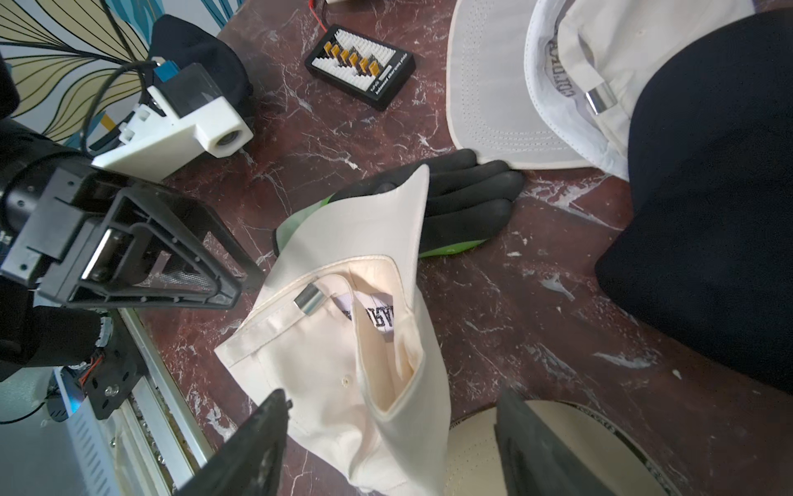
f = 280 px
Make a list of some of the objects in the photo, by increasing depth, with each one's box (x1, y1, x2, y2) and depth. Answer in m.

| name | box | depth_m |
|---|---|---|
| black work glove | [273, 149, 524, 258] | 0.246 |
| black connector board | [304, 25, 415, 111] | 0.327 |

